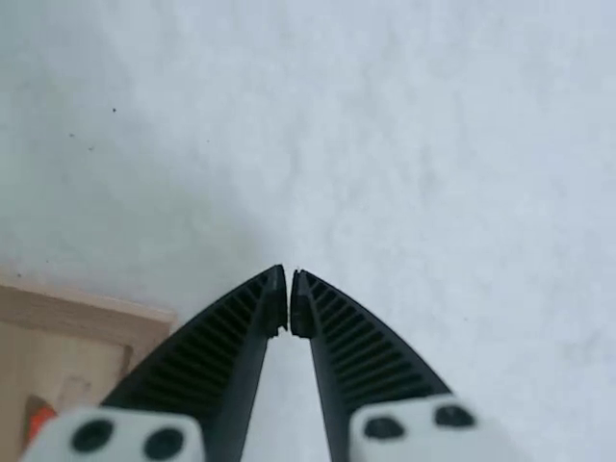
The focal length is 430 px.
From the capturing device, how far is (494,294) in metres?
0.147

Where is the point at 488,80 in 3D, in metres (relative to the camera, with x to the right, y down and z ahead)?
(0.054, -0.048, 0.138)

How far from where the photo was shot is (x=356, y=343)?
100mm

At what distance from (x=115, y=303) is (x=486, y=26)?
145 mm

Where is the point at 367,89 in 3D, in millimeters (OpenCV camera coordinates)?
(15, -44, 135)

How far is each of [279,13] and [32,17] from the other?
0.072 metres

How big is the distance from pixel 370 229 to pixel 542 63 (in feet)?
0.249

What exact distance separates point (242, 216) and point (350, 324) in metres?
0.053

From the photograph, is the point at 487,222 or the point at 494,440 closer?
the point at 494,440

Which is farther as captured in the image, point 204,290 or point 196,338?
point 204,290

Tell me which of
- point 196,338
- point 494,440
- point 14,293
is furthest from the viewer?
point 14,293

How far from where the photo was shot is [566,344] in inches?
5.93

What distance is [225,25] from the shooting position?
13.0 centimetres

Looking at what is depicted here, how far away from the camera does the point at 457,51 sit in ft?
0.446

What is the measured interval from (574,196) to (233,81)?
11.6cm

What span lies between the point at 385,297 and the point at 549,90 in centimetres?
8.5

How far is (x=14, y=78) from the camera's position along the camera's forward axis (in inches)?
5.03

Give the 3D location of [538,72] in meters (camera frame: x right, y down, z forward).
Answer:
(0.070, -0.051, 0.139)

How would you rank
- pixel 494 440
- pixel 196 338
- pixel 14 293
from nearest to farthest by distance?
pixel 494 440 → pixel 196 338 → pixel 14 293

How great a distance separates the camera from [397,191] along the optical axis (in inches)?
5.51

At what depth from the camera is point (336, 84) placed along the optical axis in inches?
5.29

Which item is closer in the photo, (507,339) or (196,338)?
(196,338)

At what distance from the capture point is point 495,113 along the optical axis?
139mm
